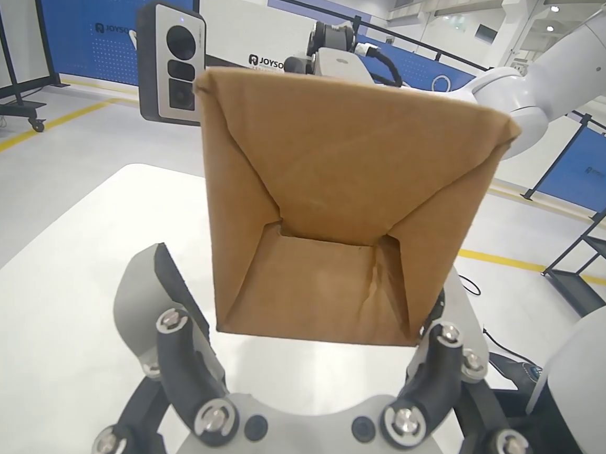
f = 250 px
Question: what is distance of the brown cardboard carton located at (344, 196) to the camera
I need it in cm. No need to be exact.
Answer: About 8 cm.

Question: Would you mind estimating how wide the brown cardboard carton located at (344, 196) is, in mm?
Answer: I'd estimate 85 mm.

